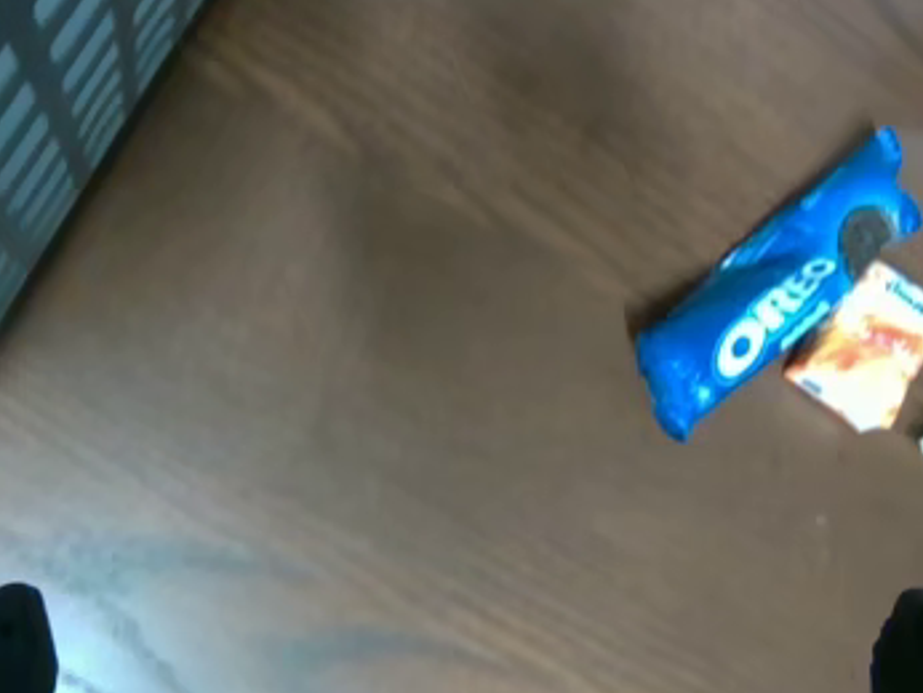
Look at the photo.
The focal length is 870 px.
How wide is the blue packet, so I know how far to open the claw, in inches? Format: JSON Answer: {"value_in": 2.1}
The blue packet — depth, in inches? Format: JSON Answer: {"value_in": 16.2}
